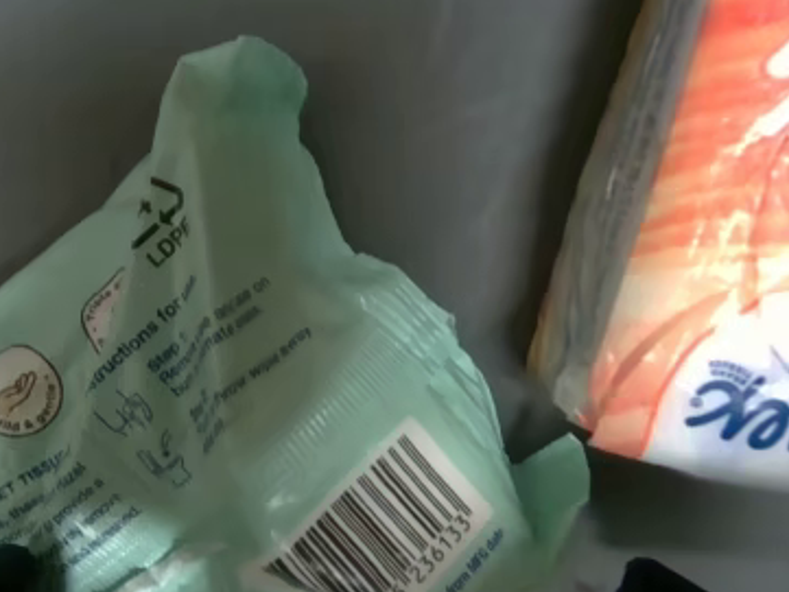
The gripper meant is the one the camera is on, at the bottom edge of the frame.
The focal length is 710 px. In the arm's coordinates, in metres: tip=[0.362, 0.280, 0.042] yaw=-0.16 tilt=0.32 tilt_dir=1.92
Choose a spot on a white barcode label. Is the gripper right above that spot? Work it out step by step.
White barcode label: at (401, 521)
Spot straight below the gripper: (321, 589)
Gap right in the image ≈ 0.010 m
Gap up in the image ≈ 0.014 m
Image right, in the arm's axes = (cos(yaw), sin(yaw)) = (cos(-0.16), sin(-0.16)) = (0.987, -0.159)
Image up, in the arm's axes = (-sin(yaw), cos(yaw)) = (0.159, 0.987)
Move = gap right · image right + gap up · image up = 0.010 · (0.987, -0.159) + 0.014 · (0.159, 0.987) = (0.012, 0.012) m
New position = tip + move = (0.362, 0.280) + (0.012, 0.012) = (0.374, 0.292) m
Length of the move = √(0.012² + 0.012²) = 0.017 m
Lined up (within 0.02 m)? 0.017 < 0.02, so yes
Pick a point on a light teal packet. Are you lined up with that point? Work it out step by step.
Light teal packet: at (197, 416)
Spot straight below the gripper: (321, 589)
Gap right in the image ≈ -0.014 m
Gap up in the image ≈ 0.025 m
Image right, in the arm's axes = (cos(yaw), sin(yaw)) = (cos(-0.16), sin(-0.16)) = (0.987, -0.159)
Image up, in the arm's axes = (-sin(yaw), cos(yaw)) = (0.159, 0.987)
Move = gap right · image right + gap up · image up = -0.014 · (0.987, -0.159) + 0.025 · (0.159, 0.987) = (-0.010, 0.027) m
New position = tip + move = (0.362, 0.280) + (-0.010, 0.027) = (0.352, 0.307) m
Length of the move = √((-0.010)² + 0.027²) = 0.029 m
Lined up (within 0.02 m)? 0.029 ≥ 0.02, so no
